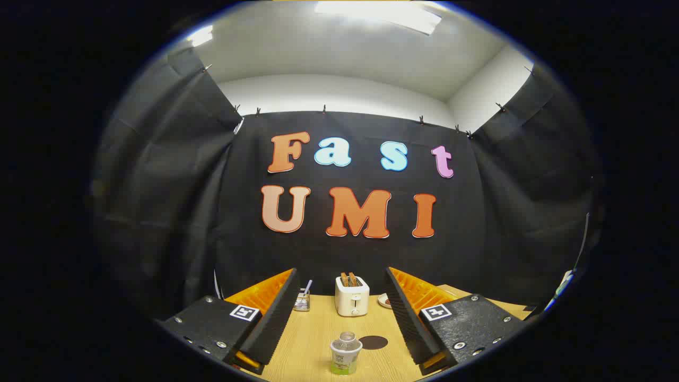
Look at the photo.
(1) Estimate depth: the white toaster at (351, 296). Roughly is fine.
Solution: 505 mm
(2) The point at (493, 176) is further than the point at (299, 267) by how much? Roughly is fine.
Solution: 142 mm
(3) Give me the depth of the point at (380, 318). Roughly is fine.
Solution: 479 mm
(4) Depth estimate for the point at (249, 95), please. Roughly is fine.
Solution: 1644 mm
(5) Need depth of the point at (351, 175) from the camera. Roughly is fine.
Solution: 945 mm
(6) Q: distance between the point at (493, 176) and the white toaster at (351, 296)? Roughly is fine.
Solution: 1302 mm
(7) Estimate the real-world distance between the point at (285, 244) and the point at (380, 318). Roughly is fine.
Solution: 606 mm
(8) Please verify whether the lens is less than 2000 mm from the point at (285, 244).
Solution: yes
